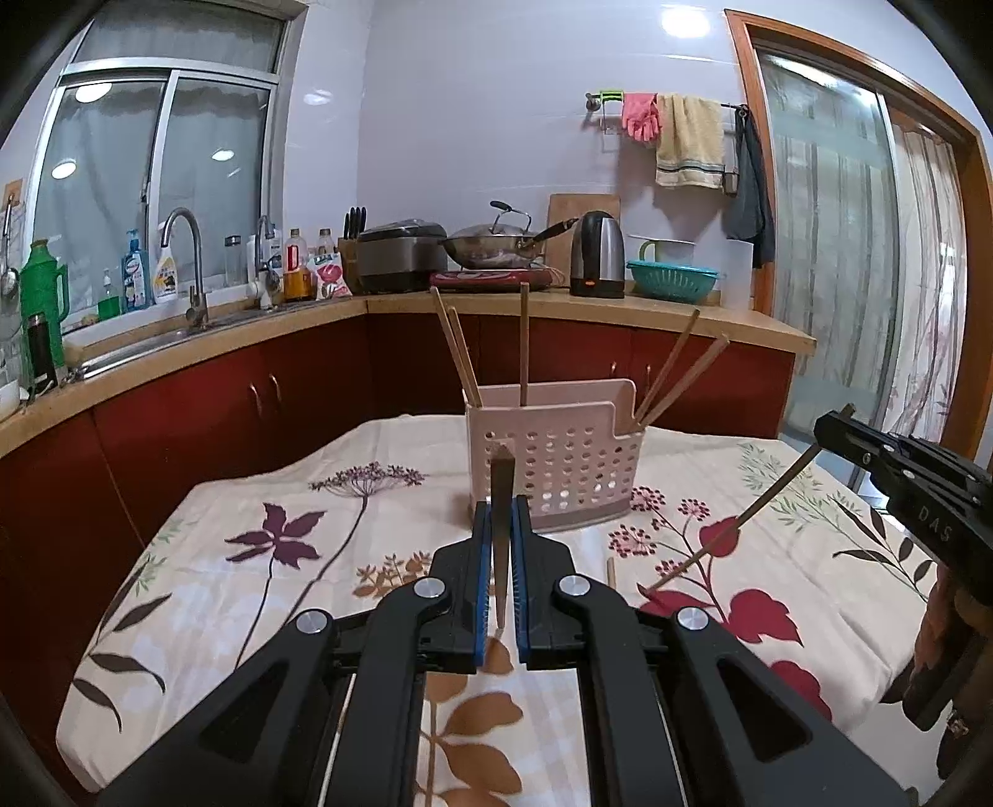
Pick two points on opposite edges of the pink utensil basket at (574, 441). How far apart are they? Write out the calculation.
Real span ≈ 15.9 cm
Edges: (553, 383), (560, 529)
Span in the image = √((560 - 553)² + (529 - 383)²) = 146 px
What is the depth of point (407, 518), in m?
0.421
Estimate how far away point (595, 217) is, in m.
0.834
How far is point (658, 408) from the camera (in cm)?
37.0
